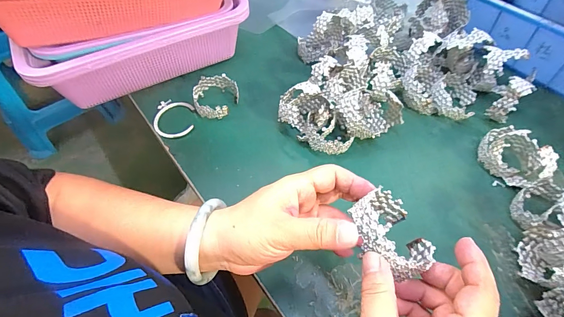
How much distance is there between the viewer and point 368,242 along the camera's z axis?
22.0 cm

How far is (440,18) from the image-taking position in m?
0.47

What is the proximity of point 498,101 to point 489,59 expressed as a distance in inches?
2.44

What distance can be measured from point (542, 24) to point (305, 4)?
0.36 m

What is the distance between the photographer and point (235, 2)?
0.45 metres

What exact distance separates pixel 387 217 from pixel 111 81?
38.2 centimetres

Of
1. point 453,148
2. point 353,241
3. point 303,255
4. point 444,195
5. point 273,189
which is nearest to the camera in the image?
point 353,241

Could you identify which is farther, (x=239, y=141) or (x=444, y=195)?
(x=239, y=141)

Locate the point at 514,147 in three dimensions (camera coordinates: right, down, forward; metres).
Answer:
(0.291, -0.014, 0.395)

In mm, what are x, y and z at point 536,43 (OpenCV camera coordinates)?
(364, -165, 453)

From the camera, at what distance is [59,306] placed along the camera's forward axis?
156 mm

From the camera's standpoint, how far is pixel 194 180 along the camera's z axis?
38.7cm

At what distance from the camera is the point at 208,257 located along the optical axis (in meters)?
0.24

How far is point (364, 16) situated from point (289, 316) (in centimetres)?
46.0

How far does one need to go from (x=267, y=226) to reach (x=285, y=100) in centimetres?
22.0

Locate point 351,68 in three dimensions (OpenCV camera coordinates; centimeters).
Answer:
(9.2, -11.9, 42.1)

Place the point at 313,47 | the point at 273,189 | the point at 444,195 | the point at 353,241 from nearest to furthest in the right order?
the point at 353,241
the point at 273,189
the point at 444,195
the point at 313,47

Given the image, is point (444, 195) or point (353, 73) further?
point (353, 73)

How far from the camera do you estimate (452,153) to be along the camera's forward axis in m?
0.40

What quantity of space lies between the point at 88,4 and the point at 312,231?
35.1cm

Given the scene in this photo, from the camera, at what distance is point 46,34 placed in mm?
367

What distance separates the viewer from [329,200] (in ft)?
0.88
